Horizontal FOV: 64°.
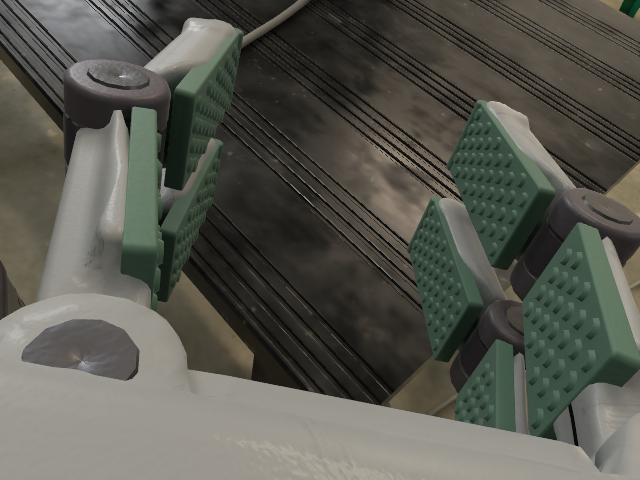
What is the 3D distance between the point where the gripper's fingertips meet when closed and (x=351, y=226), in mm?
199

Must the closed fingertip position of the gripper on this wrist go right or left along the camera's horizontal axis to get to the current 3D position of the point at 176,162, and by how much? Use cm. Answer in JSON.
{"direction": "left", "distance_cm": 3.0}

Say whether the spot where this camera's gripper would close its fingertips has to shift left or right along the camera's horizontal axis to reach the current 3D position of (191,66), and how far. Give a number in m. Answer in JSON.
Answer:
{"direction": "left", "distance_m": 0.028}

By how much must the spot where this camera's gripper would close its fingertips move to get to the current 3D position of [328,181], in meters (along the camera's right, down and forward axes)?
(0.002, -0.025, 0.220)

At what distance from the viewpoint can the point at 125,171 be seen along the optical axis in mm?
62

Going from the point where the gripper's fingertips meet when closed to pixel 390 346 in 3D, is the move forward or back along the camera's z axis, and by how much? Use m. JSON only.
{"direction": "forward", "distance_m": 0.148}

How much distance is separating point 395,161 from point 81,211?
1.078 ft

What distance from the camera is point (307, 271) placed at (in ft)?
0.98

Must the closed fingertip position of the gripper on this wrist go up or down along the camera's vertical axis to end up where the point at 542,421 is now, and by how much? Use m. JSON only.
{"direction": "down", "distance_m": 0.040}

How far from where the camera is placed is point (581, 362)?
0.213 ft

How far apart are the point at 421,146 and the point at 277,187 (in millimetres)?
123

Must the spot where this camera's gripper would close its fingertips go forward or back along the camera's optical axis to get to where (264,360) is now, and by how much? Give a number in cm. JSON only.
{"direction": "forward", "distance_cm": 14.8}

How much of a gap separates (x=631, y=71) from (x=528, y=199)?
524 millimetres

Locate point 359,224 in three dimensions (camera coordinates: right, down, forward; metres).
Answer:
(0.025, -0.010, 0.328)

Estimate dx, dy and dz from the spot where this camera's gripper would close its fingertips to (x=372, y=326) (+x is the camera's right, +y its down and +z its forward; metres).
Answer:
(0.025, 0.063, 0.154)

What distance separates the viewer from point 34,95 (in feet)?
1.24

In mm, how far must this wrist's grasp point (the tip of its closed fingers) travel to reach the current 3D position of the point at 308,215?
198

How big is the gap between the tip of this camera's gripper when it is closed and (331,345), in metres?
0.16

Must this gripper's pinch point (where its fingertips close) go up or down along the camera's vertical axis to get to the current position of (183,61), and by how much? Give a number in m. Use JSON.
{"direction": "up", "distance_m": 0.018}

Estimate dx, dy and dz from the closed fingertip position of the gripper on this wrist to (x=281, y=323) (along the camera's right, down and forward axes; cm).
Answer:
(-2.5, 6.0, 14.8)
